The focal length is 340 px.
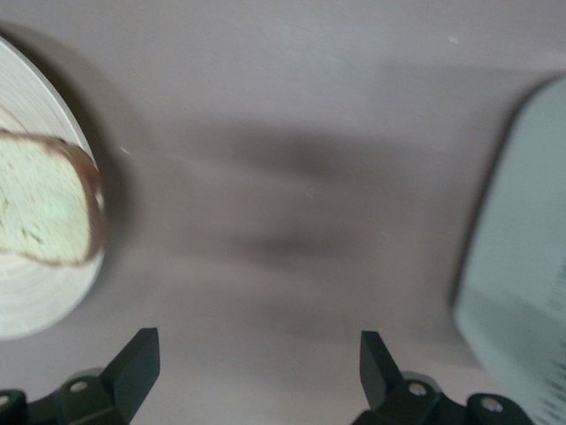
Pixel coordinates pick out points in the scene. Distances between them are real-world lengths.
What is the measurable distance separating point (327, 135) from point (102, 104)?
20.2 cm

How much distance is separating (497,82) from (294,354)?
1.052 feet

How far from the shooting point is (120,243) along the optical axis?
344 millimetres

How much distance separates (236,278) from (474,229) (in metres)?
0.231

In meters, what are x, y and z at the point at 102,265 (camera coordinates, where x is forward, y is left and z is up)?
(0.355, 0.191, -0.053)

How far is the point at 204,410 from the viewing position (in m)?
0.406

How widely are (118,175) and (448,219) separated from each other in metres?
0.311

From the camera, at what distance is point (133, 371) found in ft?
0.406

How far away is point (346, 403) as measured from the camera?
388 mm

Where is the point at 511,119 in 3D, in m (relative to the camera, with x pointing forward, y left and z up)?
(0.282, -0.188, 0.079)

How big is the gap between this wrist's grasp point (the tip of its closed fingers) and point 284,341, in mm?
217

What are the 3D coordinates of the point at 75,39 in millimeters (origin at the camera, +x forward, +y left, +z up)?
(286, 177, 147)

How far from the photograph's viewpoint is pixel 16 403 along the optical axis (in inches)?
3.87

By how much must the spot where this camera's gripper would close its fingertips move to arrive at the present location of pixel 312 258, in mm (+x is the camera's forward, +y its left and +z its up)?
(170, -37, 16)

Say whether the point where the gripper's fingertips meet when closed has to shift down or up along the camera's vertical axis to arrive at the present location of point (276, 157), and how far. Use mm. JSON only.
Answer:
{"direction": "up", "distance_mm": 110}

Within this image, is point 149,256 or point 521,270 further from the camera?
point 149,256

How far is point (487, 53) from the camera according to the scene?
0.879 ft

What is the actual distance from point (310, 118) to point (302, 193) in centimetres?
6.7

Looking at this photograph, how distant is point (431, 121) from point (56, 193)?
31.9 centimetres

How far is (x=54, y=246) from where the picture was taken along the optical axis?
299mm

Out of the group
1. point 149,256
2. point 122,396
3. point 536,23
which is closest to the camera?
point 122,396

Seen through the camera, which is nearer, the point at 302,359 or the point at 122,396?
the point at 122,396

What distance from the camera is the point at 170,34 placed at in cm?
27.9

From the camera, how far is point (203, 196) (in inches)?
12.64

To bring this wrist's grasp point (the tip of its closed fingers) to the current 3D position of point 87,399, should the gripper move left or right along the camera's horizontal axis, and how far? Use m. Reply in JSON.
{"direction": "left", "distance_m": 0.047}

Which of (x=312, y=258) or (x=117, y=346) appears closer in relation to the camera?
(x=312, y=258)

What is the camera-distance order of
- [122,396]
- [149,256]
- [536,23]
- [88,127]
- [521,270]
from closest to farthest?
[122,396] < [521,270] < [536,23] < [88,127] < [149,256]
